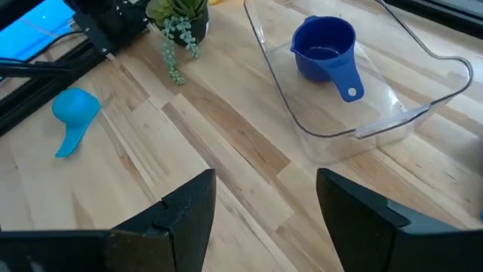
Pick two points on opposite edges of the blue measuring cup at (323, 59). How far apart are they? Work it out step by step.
Real span ≈ 8.2 cm
Opposite edges: (296, 64), (353, 55)
Apparent span = √((353 - 296)² + (64 - 55)²) = 58 px
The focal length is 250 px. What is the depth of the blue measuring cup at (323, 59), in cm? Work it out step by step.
Depth = focal length · real span / apparent span = 250 · 8.2 / 58 = 35.3 cm
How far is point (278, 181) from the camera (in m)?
0.33
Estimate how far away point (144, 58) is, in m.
0.50
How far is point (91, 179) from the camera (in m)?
0.40
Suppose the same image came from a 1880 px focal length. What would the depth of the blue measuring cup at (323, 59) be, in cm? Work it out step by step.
Depth = focal length · real span / apparent span = 1880 · 8.2 / 58 = 265.8 cm
